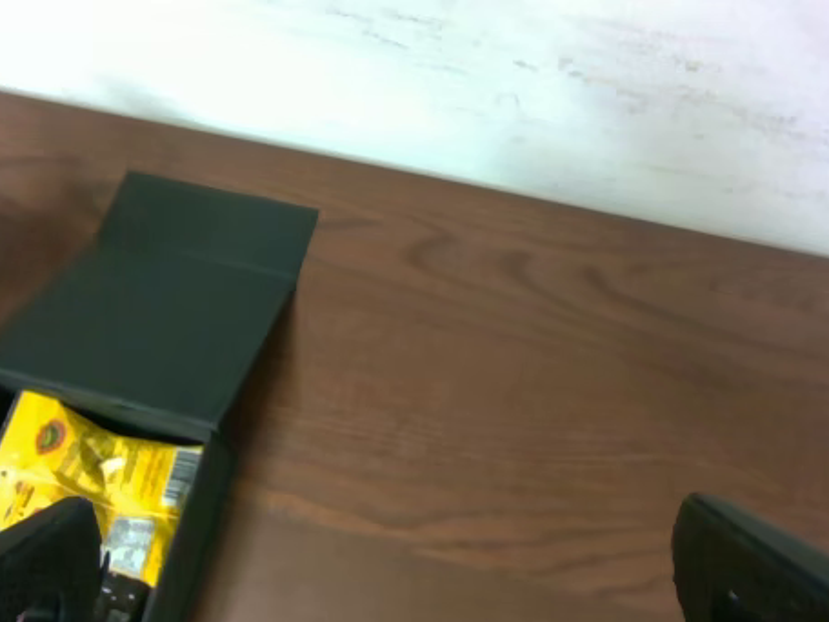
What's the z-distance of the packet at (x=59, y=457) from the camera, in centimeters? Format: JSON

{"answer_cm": 43.4}

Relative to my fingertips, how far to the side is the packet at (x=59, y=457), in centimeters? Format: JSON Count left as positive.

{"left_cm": 23.8}

